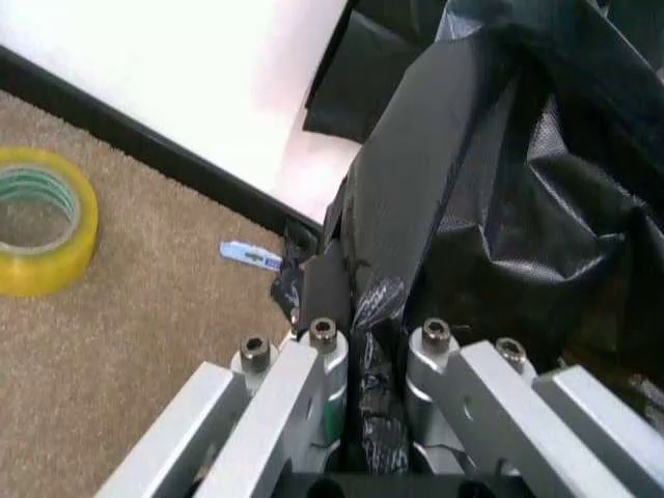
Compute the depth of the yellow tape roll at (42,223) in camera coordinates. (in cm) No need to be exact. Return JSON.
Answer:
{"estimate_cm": 38}
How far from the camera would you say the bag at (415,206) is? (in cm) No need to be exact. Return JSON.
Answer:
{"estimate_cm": 11}
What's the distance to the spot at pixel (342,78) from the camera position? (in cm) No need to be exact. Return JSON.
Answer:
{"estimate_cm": 36}
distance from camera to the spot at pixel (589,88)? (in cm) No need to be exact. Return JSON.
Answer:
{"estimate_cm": 13}
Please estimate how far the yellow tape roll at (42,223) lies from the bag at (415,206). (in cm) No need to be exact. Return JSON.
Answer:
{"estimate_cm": 45}
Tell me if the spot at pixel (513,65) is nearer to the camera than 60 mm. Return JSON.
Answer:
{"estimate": false}
